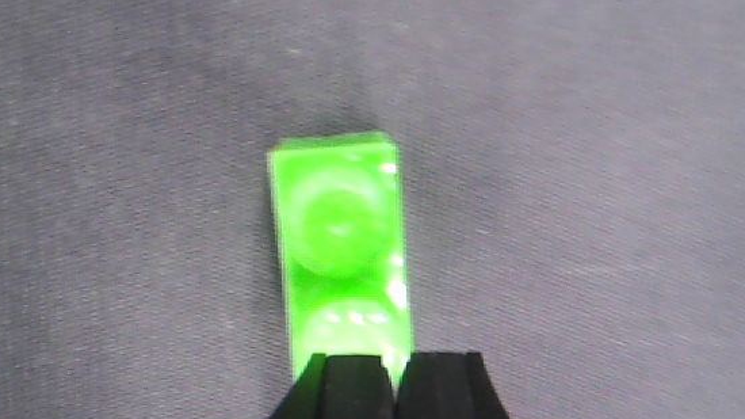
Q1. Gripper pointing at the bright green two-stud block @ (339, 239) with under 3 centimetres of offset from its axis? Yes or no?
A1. Yes

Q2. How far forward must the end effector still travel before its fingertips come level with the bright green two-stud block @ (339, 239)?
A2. That'd be 4.8 centimetres.

